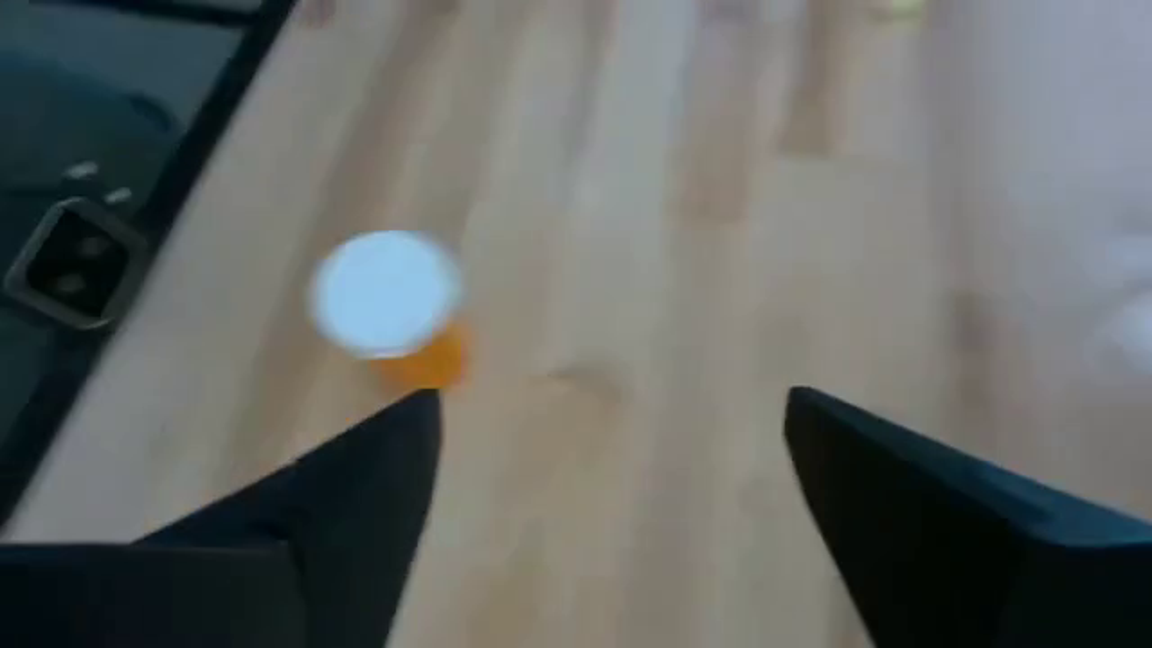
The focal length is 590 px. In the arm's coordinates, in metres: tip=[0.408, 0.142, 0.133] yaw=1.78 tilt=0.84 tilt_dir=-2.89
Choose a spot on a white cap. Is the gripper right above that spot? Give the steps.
White cap: pixel (386, 285)
Where the gripper would land: (611, 527)
Offset right in the picture ~ -0.077 m
Offset up in the picture ~ 0.070 m
Picture right, in the arm's axes = (cos(yaw), sin(yaw)) = (cos(1.78), sin(1.78)) = (-0.208, 0.978)
Picture up, in the arm's axes = (-sin(yaw), cos(yaw)) = (-0.978, -0.208)
Move = offset right * picture right + offset up * picture up = -0.077 * (-0.208, 0.978) + 0.070 * (-0.978, -0.208) = (-0.052, -0.090) m
New position = tip + move = (0.408, 0.142) + (-0.052, -0.090) = (0.356, 0.052) m
Distance to move = sqrt((-0.052)**2 + (-0.090)**2) = 0.104 m
Lined up (within 0.02 m)? 0.104 >= 0.02, so no
